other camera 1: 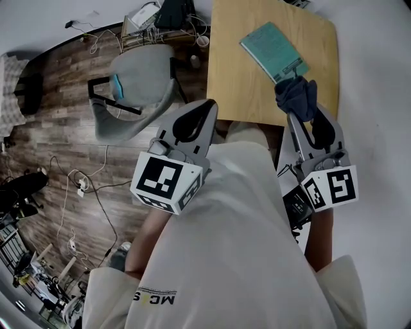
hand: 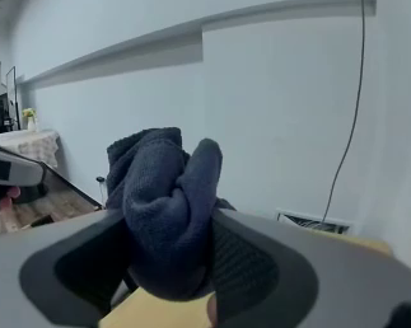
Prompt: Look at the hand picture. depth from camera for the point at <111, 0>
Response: around 801 mm

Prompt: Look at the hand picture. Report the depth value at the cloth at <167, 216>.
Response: around 96 mm

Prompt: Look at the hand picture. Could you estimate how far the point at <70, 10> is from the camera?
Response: around 1015 mm

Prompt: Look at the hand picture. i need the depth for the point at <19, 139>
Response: around 1447 mm

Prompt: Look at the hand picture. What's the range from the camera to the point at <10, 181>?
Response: around 133 mm

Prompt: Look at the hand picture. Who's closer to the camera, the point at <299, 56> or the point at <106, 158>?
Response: the point at <299, 56>

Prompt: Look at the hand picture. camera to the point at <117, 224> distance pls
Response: around 91 mm

